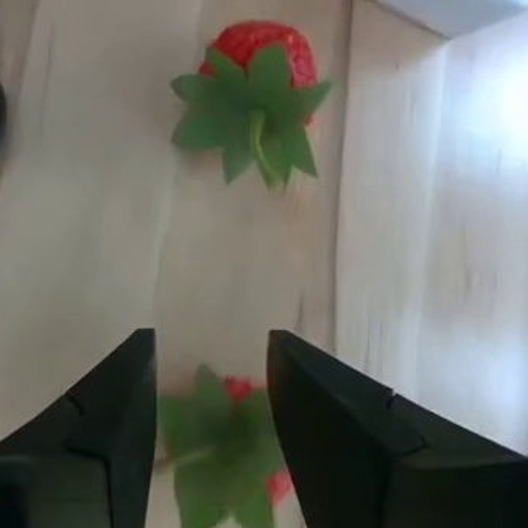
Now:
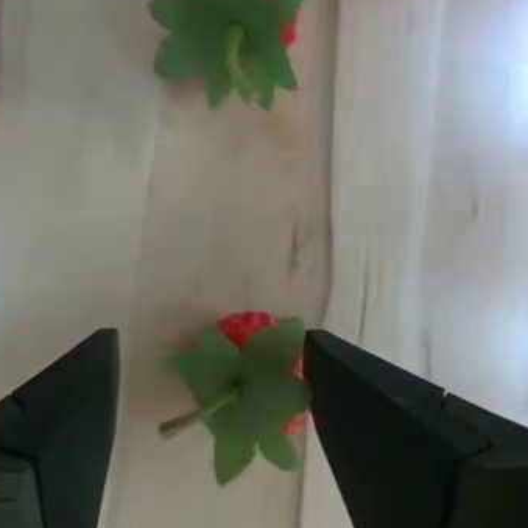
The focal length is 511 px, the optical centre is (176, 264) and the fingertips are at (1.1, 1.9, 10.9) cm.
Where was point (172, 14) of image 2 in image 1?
[193, 92]
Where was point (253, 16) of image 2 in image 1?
[276, 102]
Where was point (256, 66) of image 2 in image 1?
[275, 148]
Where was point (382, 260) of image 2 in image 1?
[382, 333]
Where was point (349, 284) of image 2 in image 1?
[351, 355]
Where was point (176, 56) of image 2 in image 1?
[195, 130]
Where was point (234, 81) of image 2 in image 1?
[256, 164]
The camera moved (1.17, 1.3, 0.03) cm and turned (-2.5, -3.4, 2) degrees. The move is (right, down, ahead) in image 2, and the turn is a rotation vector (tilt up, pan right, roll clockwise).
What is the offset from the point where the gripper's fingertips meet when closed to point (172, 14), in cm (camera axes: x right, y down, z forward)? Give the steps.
In image 1: (193, 92)
Lens distortion: small
Corrected for the turn = (193, 92) rotated by (2.5, 3.4, -2) degrees = (217, 65)
Shift in y = 65 - 14 = 51 px
Pixels from centre = 65 - 264 = -199 px
Depth = (focal length × move down - pixels from centre × move ahead) / shift = (511 × 1.3 - (-199) × 0.03) / 51 = (664.3 - (-5.97)) / 51 = 670.27 / 51 = 13.1 cm
Right of the camera = (x - centre x) × depth / focal length = (172 - 176) × 13.1 / 511 = -0.1 cm
Down from the camera = (y - centre y) × depth / focal length = (14 - 264) × 13.1 / 511 = -6.4 cm
From the fingertips = (right, down, depth) - fingertips = (-0.1, -6.4, 13.1) - (1.1, 1.9, 10.9) = (-1.2, -8.3, 2.2) cm
Would closing now pinch that exact spot? no
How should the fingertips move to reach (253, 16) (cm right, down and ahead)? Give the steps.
In image 1: (276, 102)
Lens distortion: small
Corrected for the turn = (276, 102) rotated by (2.5, 3.4, -2) degrees = (303, 71)
Shift in y = 71 - 16 = 55 px
Pixels from centre = 71 - 264 = -193 px
Depth = (focal length × move down - pixels from centre × move ahead) / shift = (511 × 1.3 - (-193) × 0.03) / 55 = (664.3 - (-5.79)) / 55 = 670.09 / 55 = 12.2 cm
Right of the camera = (x - centre x) × depth / focal length = (253 - 176) × 12.2 / 511 = 1.8 cm
Down from the camera = (y - centre y) × depth / focal length = (16 - 264) × 12.2 / 511 = -5.9 cm
From the fingertips = (right, down, depth) - fingertips = (1.8, -5.9, 12.2) - (1.1, 1.9, 10.9) = (0.7, -7.8, 1.3) cm
Would closing now pinch that exact spot? no
